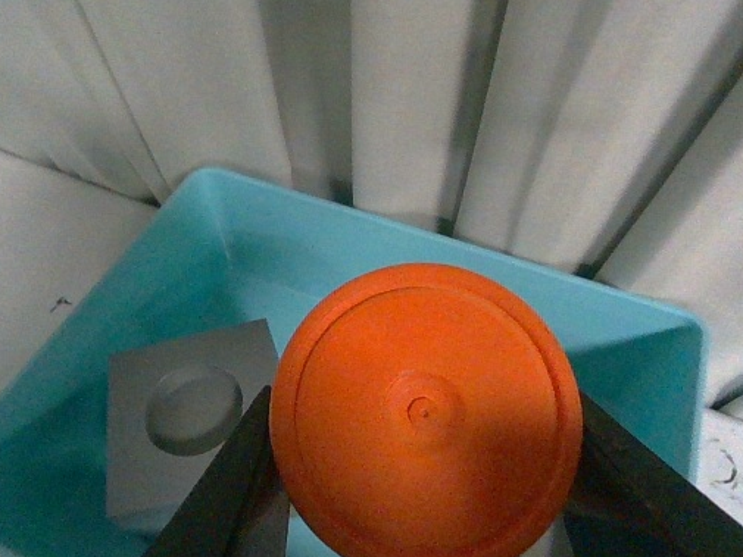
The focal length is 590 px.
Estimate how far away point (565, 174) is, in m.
0.27
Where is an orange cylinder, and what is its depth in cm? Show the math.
Pixel: (424, 462)
Endpoints: (269, 423), (581, 423)
Span in the image = 581 - 269 = 312 px
Real span ≈ 4.3 cm
Depth = focal length · real span / span in the image = 590 · 4.3 / 312 = 8.1 cm
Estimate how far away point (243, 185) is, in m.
0.38
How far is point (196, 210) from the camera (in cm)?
39.3
